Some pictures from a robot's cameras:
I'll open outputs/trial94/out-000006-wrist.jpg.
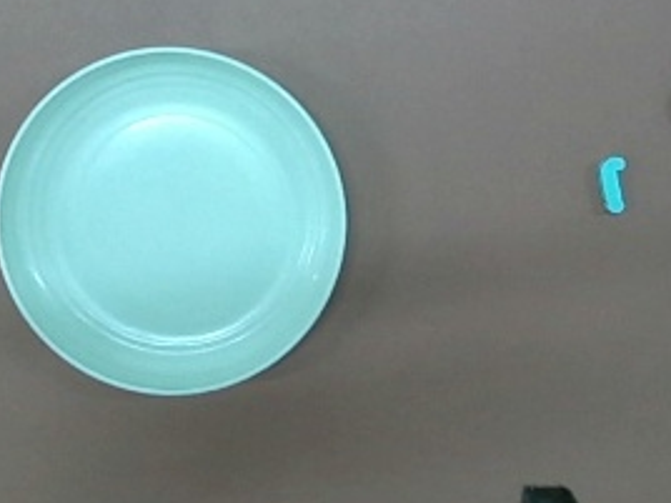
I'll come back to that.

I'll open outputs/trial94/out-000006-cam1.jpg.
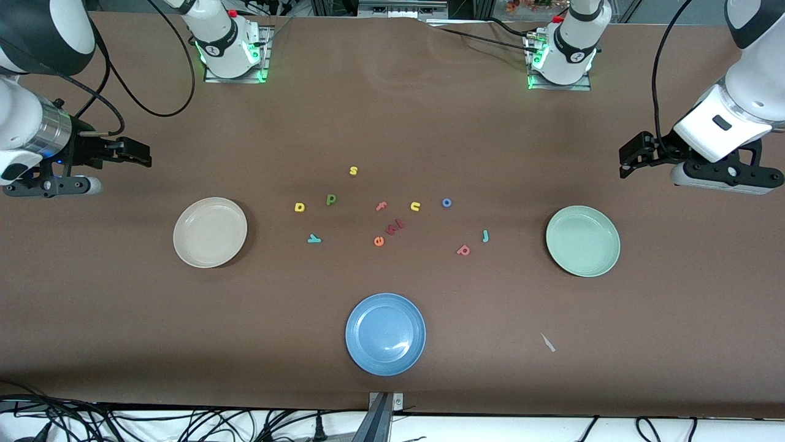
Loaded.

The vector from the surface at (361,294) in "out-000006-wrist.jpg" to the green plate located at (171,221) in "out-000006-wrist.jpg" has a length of 120 mm.
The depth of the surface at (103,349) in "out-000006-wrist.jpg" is 560 mm.
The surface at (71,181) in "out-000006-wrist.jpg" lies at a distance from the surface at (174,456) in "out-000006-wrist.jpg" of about 176 mm.
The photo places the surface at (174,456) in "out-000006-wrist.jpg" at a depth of 593 mm.
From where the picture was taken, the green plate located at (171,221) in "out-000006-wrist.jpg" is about 562 mm away.
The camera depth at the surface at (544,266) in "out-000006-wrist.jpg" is 584 mm.
